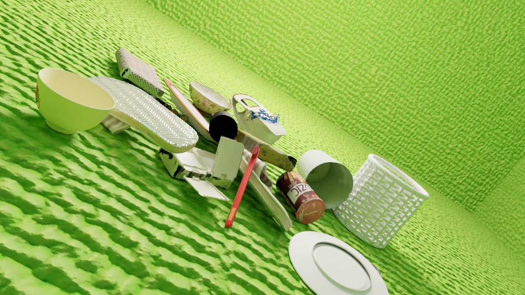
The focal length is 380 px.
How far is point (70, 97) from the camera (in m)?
0.572
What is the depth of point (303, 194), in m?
0.847
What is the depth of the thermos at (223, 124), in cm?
90.0
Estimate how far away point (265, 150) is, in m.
0.915
